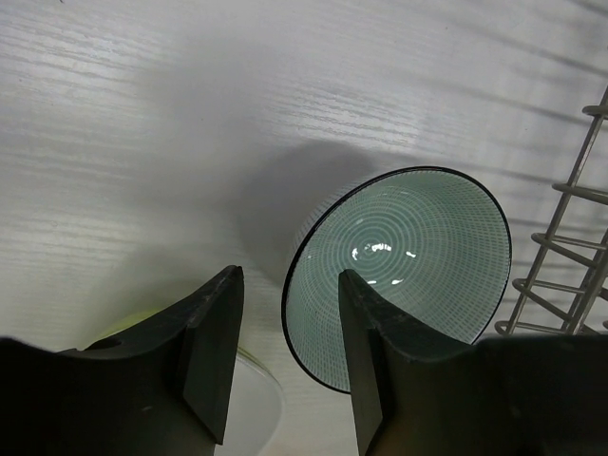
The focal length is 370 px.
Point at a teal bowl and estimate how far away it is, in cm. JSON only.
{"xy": [421, 232], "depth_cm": 19.3}
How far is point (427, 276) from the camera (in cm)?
20.3
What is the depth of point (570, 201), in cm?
24.8
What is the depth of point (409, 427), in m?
0.06
